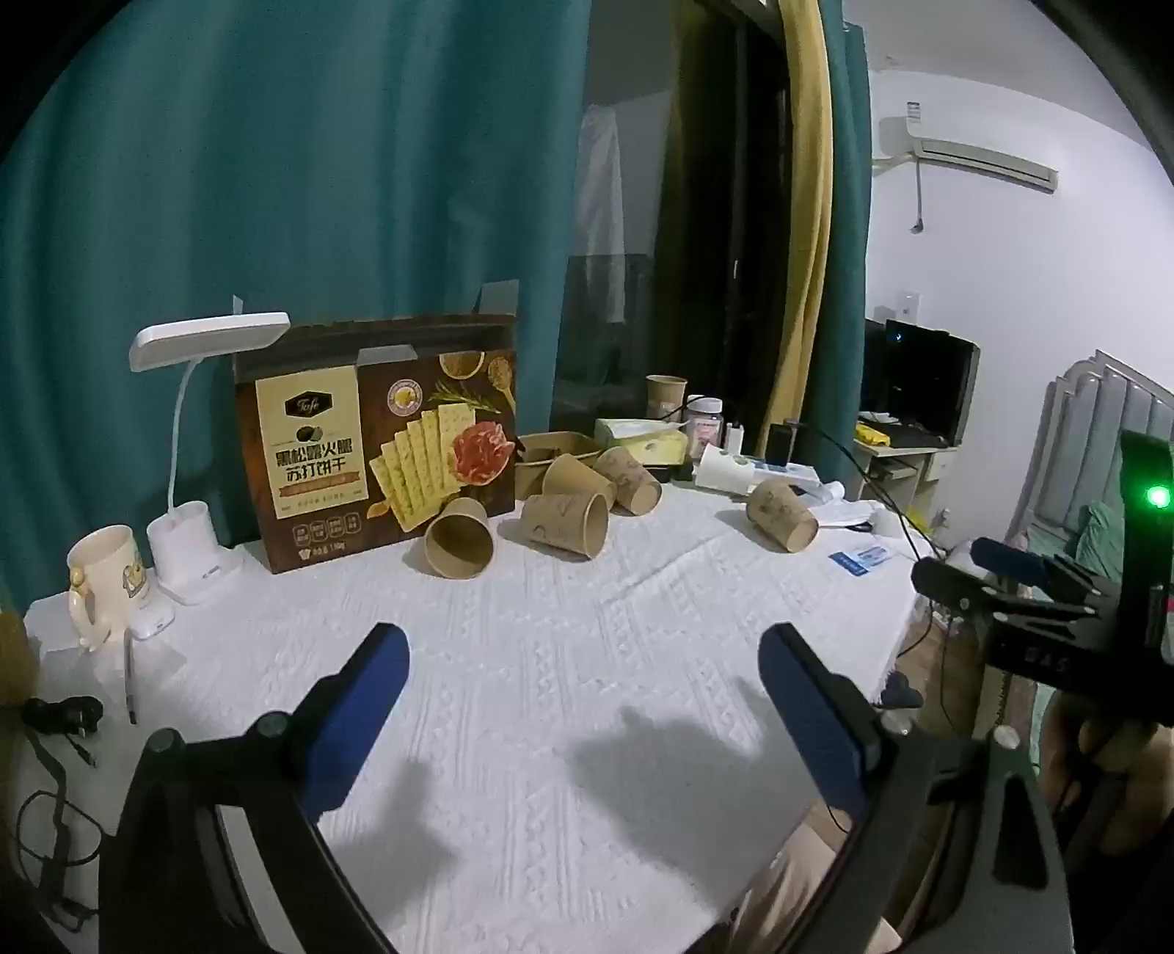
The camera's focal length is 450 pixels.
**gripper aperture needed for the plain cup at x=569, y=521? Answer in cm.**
6.0

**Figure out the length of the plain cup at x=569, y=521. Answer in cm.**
10.4

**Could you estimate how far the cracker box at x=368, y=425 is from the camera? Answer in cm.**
44.3

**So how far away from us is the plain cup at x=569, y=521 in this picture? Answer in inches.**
19.3

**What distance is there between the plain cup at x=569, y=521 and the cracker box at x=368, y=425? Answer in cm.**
24.3

